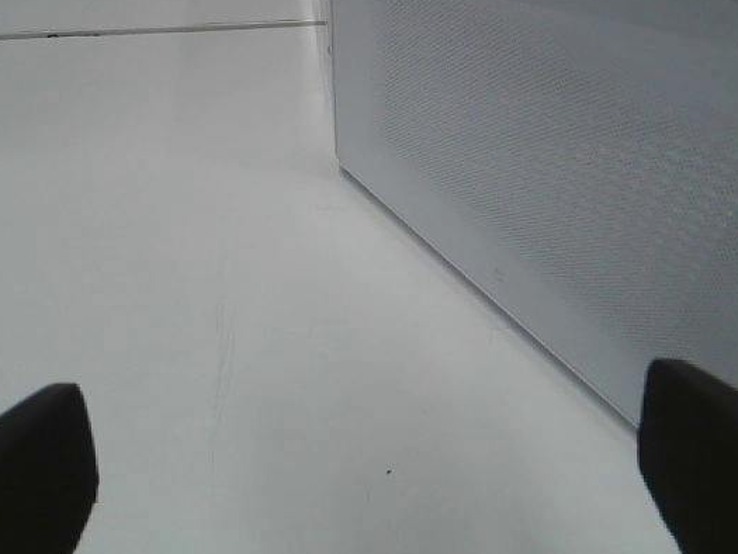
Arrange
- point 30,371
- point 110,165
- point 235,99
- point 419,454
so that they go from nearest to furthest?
1. point 419,454
2. point 30,371
3. point 110,165
4. point 235,99

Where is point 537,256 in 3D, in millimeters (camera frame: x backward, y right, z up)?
(-390, 95, 12)

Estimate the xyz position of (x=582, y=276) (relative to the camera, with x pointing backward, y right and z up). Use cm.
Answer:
(-36.7, 11.3, 0.0)

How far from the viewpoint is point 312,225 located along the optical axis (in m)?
0.501

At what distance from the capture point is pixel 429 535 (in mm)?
362

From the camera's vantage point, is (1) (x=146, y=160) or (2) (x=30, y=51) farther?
(2) (x=30, y=51)

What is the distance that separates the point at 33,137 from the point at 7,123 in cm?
3.1

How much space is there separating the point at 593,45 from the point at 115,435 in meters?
0.321

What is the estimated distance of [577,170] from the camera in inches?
13.11

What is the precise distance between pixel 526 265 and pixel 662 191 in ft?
0.374

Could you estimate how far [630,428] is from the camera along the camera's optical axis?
0.400m

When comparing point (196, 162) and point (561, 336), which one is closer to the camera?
point (561, 336)

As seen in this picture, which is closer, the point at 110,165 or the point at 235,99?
the point at 110,165

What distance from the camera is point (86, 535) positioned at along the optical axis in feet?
1.192

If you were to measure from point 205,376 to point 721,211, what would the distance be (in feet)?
0.958

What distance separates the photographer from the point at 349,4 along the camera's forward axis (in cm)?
41.6

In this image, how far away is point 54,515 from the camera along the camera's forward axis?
0.356 feet

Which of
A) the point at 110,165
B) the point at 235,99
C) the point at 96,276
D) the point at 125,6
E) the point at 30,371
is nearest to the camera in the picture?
the point at 30,371

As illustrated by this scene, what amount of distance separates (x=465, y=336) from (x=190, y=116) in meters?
0.308

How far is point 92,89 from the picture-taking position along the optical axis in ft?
1.985

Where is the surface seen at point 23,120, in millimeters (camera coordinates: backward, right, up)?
(-577, -287, 130)

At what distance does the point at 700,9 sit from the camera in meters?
0.245

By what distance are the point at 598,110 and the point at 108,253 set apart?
339mm
